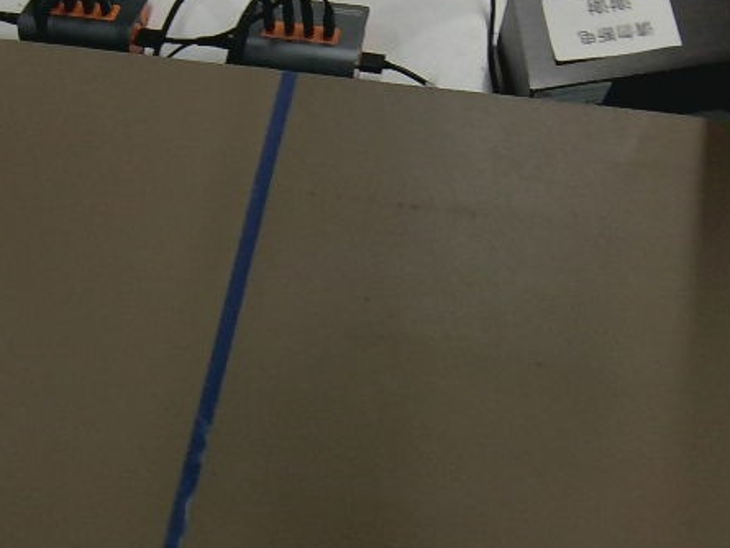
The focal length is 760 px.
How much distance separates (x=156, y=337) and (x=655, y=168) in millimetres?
300

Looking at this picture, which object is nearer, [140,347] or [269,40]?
[140,347]

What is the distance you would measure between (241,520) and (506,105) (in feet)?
0.923

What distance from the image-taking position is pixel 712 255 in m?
0.430

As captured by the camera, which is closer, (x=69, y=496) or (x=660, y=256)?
(x=69, y=496)

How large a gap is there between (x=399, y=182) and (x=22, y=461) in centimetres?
26.7

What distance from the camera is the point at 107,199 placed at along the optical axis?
45.2cm

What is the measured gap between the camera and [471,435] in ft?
1.333

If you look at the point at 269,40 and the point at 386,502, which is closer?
the point at 386,502

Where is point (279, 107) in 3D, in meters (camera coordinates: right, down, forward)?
(-0.052, -0.102, 0.464)

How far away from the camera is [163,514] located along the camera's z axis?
1.307ft

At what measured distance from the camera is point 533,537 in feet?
1.283

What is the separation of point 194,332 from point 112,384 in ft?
0.180

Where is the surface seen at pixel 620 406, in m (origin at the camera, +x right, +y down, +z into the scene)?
(0.134, 0.070, 0.409)

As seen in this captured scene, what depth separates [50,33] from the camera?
539mm

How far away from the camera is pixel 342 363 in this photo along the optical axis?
16.50 inches

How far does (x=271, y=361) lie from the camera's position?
42.0cm

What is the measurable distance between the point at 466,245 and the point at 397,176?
0.058 m

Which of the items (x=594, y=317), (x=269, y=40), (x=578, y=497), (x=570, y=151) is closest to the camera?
(x=578, y=497)

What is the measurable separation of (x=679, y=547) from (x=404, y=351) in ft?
0.549

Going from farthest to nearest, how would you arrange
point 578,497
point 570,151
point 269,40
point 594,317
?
1. point 269,40
2. point 570,151
3. point 594,317
4. point 578,497

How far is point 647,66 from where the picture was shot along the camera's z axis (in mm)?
498

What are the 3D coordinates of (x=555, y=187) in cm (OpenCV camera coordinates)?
(10.8, -4.9, 44.4)
